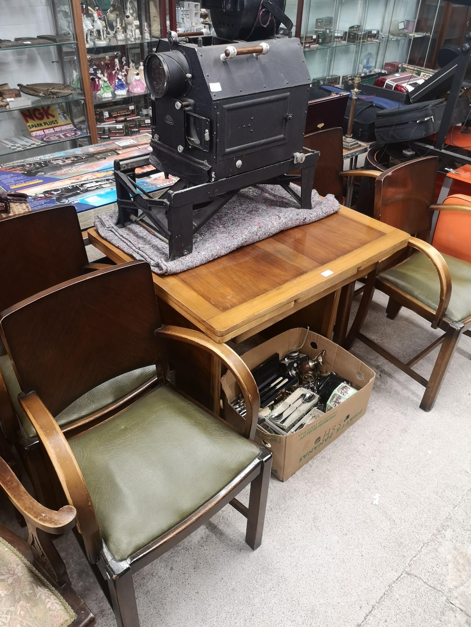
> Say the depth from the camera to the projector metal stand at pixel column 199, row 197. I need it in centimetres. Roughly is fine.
186 centimetres
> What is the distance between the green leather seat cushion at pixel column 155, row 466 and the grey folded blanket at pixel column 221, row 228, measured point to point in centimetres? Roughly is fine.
74 centimetres
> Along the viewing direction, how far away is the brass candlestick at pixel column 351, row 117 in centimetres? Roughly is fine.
292 centimetres
